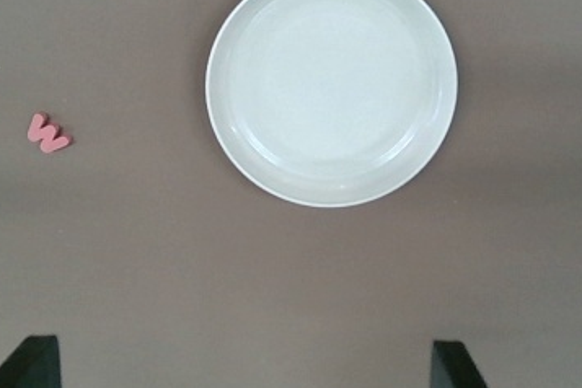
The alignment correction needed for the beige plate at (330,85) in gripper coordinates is 4.5 centimetres right and 5.0 centimetres up.
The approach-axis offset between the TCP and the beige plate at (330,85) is 36.3 centimetres.
